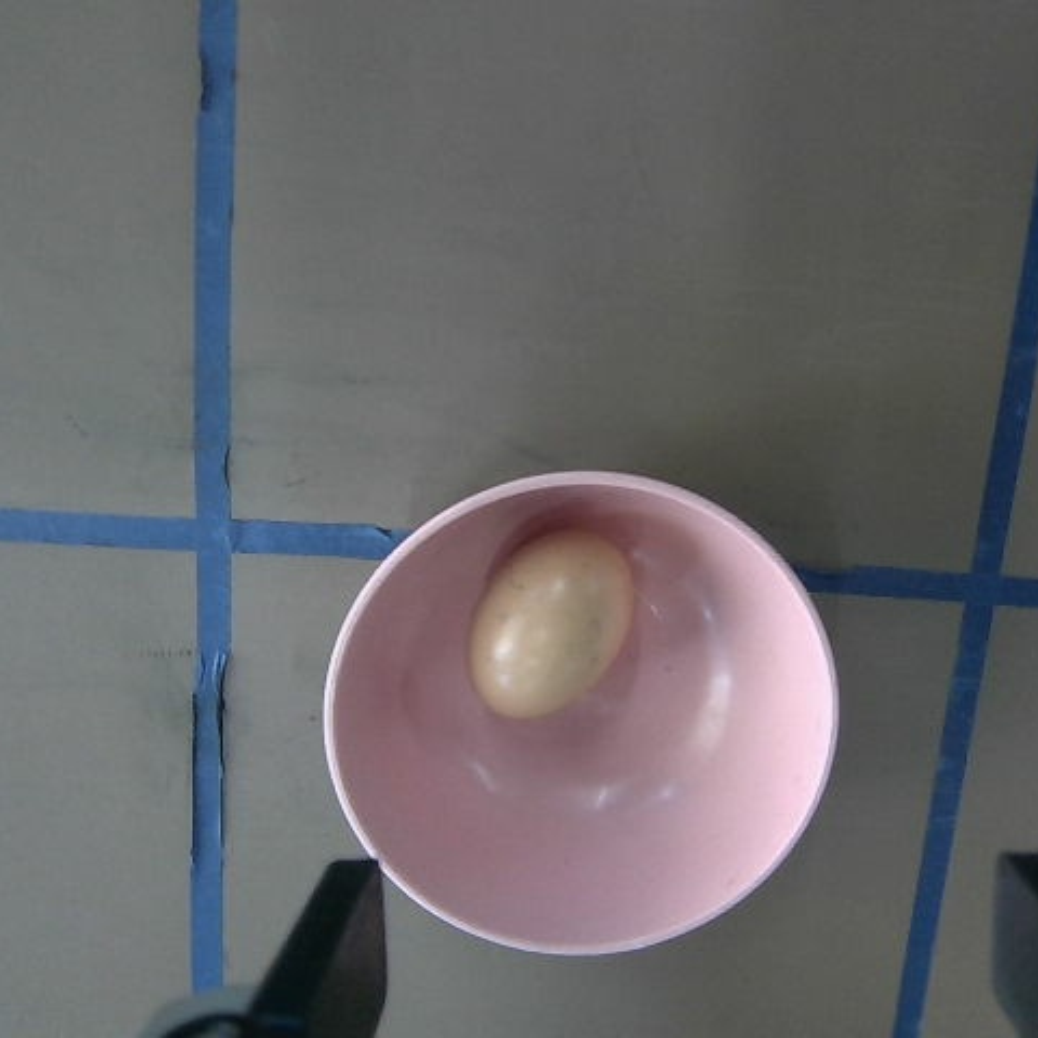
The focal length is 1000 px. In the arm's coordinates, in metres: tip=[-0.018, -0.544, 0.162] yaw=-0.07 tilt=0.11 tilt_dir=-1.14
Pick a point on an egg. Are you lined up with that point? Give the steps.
Egg: pixel (552, 617)
Going straight down, the gripper lands at: (625, 637)
Gap right in the image ≈ -0.021 m
Gap up in the image ≈ 0.008 m
Image right, in the arm's axes = (cos(yaw), sin(yaw)) = (cos(-0.07), sin(-0.07)) = (0.998, -0.070)
Image up, in the arm's axes = (-sin(yaw), cos(yaw)) = (0.070, 0.998)
Move = gap right × image right + gap up × image up = -0.021 × (0.998, -0.070) + 0.008 × (0.070, 0.998) = (-0.020, 0.009) m
Goal = tip + move = (-0.018, -0.544) + (-0.020, 0.009) = (-0.038, -0.535) m
Length of the move = √((-0.020)² + 0.009²) = 0.022 m
Lined up (within 0.02 m)? 0.022 ≥ 0.02, so no
